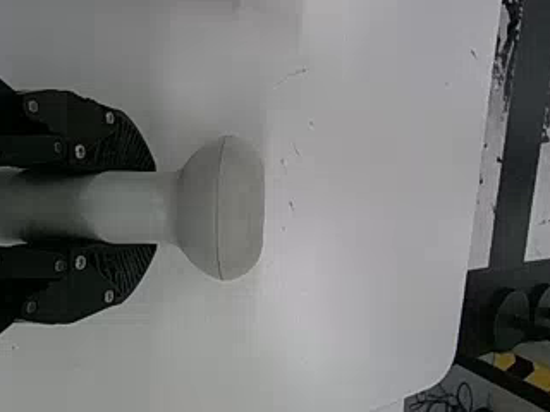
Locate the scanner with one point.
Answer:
[220,208]

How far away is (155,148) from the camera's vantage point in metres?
0.205

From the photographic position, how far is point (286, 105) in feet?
0.799

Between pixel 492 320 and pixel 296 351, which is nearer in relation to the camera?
pixel 296 351

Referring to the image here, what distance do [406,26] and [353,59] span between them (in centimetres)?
6.1

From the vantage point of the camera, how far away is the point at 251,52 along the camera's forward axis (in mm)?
227

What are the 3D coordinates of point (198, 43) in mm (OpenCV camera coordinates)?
(-43, -92, 210)

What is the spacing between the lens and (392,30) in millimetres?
281

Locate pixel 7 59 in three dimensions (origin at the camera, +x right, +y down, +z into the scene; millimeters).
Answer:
(-121, -67, 167)

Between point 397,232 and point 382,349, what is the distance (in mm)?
103

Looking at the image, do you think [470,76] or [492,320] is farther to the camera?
[492,320]

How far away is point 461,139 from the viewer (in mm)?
338

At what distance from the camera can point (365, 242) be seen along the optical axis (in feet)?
0.970

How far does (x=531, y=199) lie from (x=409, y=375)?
1941 mm

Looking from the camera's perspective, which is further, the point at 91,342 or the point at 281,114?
the point at 281,114

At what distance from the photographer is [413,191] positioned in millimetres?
315

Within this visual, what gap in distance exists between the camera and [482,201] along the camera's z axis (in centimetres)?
165.6

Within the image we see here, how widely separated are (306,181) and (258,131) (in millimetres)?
50
